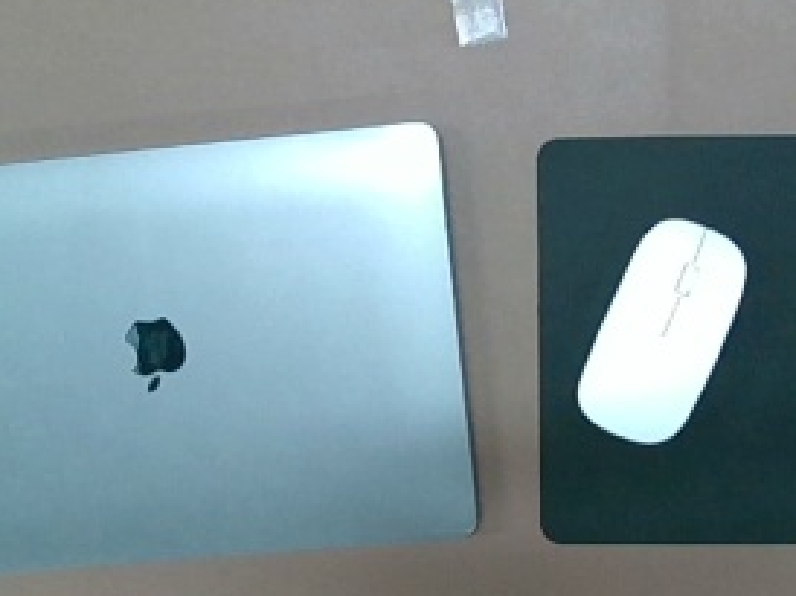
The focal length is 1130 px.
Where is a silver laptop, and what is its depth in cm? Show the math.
Location: (155, 356)
Opposite edges: (144, 153), (185, 555)
Apparent size = sqrt((185 - 144)^2 + (555 - 153)^2) = 404 px
Actual size ≈ 20.6 cm
Distance = focal length * actual size / apparent size = 1130 * 20.6 / 404 = 57.6 cm
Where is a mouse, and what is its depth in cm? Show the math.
Location: (666, 327)
Opposite edges: (619, 434), (707, 229)
Apparent size = sqrt((707 - 619)^2 + (434 - 229)^2) = 223 px
Actual size ≈ 11.2 cm
Distance = focal length * actual size / apparent size = 1130 * 11.2 / 223 = 56.8 cm
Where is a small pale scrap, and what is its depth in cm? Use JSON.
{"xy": [472, 1], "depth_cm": 55.2}
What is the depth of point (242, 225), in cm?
55.7
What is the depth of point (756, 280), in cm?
56.2
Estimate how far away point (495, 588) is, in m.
0.58
